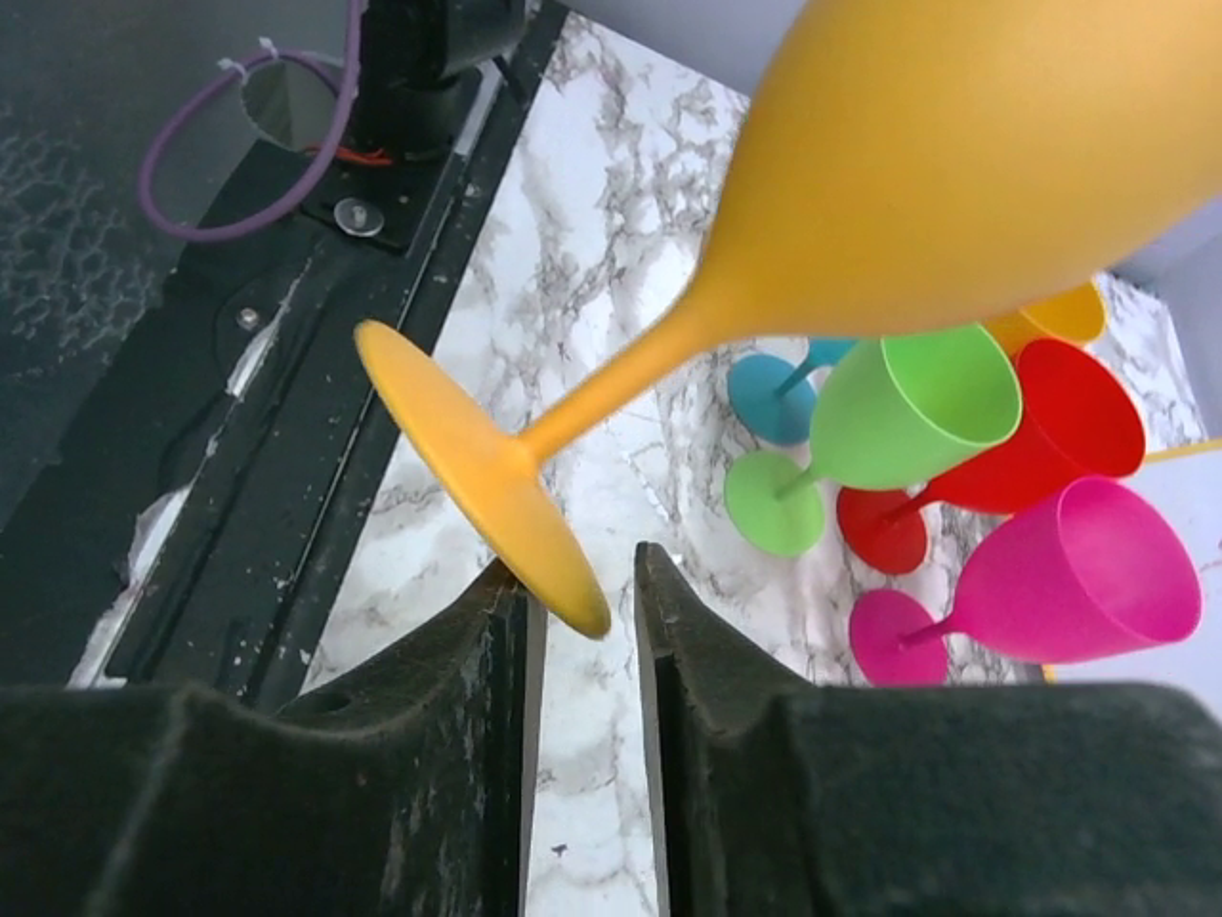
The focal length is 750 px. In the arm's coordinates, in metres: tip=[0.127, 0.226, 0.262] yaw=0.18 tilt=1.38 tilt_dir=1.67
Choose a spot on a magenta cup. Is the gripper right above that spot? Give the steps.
Magenta cup: pixel (1072, 606)
Spot straight below the gripper: (413, 742)
Error right in the image: about 0.262 m
Error up in the image: about 0.047 m
Image right, in the arm's axes = (cos(yaw), sin(yaw)) = (cos(0.18), sin(0.18)) = (0.984, 0.179)
Image up, in the arm's axes = (-sin(yaw), cos(yaw)) = (-0.179, 0.984)
Move = error right * image right + error up * image up = 0.262 * (0.984, 0.179) + 0.047 * (-0.179, 0.984) = (0.249, 0.093) m
Target = tip + move = (0.127, 0.226) + (0.249, 0.093) = (0.376, 0.319) m
Length of the move = sqrt(0.249^2 + 0.093^2) = 0.266 m
Lined up (within 0.02 m)? 0.266 >= 0.02, so no
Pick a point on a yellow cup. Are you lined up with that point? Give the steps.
Yellow cup: pixel (1072, 316)
Spot straight below the gripper: (413, 742)
Error right in the image: about 0.336 m
Error up in the image: about 0.235 m
Image right, in the arm's axes = (cos(yaw), sin(yaw)) = (cos(0.18), sin(0.18)) = (0.984, 0.179)
Image up, in the arm's axes = (-sin(yaw), cos(yaw)) = (-0.179, 0.984)
Move = error right * image right + error up * image up = 0.336 * (0.984, 0.179) + 0.235 * (-0.179, 0.984) = (0.289, 0.291) m
Target = tip + move = (0.127, 0.226) + (0.289, 0.291) = (0.416, 0.517) m
Length of the move = sqrt(0.289^2 + 0.291^2) = 0.410 m
Lined up (within 0.02 m)? 0.410 >= 0.02, so no
